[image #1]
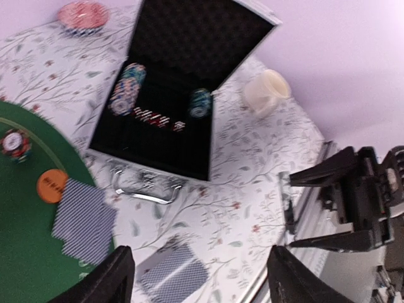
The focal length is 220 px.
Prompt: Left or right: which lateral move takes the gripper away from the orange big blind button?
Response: right

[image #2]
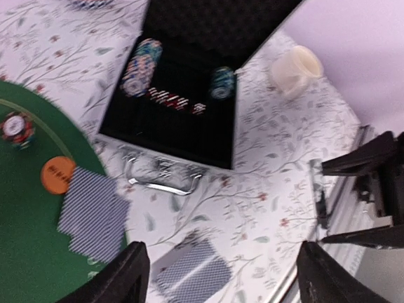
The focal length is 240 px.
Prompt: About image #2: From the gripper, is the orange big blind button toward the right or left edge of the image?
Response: left

